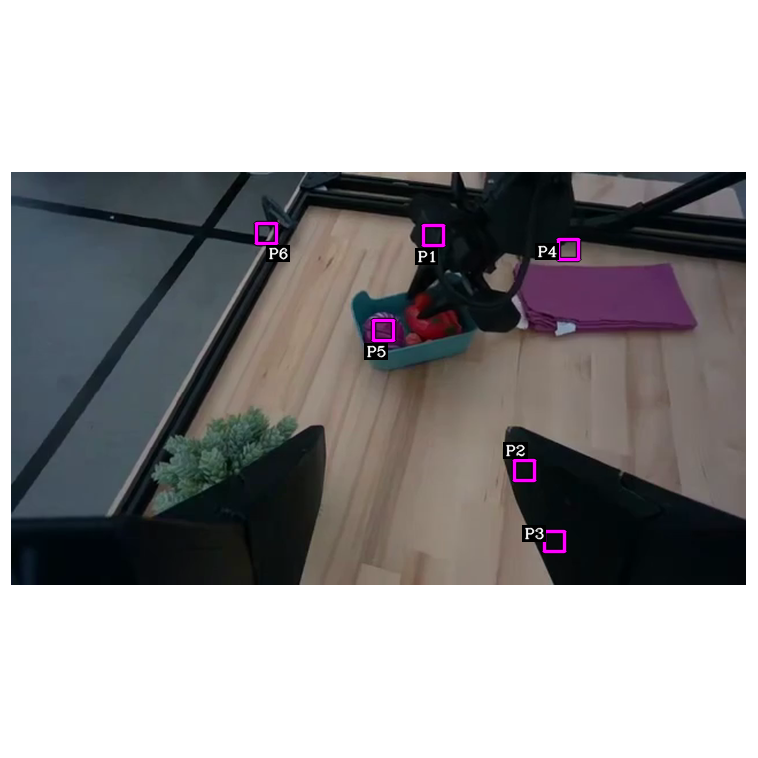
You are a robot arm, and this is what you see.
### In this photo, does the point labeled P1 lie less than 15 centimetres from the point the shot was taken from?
no

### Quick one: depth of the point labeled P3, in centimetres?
8.1

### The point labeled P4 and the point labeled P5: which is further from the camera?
point labeled P4

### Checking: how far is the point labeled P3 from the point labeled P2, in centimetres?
1.8

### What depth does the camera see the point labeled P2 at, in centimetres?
9.3

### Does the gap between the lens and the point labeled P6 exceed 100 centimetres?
yes

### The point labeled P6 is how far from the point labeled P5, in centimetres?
165.8

